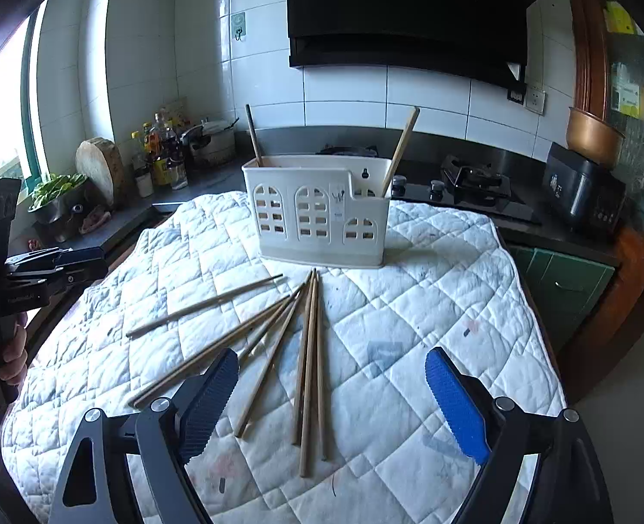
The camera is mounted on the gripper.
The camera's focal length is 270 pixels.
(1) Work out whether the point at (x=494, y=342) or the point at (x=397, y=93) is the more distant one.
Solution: the point at (x=397, y=93)
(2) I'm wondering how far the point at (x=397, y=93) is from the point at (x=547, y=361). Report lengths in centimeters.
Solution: 99.7 centimeters
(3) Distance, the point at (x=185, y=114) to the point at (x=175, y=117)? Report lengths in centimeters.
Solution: 9.2 centimeters
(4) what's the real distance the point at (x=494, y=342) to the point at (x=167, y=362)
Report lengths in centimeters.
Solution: 37.9 centimeters
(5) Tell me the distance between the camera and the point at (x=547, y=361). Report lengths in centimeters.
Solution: 21.7 centimeters
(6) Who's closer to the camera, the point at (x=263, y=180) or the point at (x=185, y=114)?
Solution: the point at (x=263, y=180)
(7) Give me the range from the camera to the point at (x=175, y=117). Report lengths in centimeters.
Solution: 97.1 centimeters
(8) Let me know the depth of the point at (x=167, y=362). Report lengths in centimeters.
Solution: 25.0 centimeters
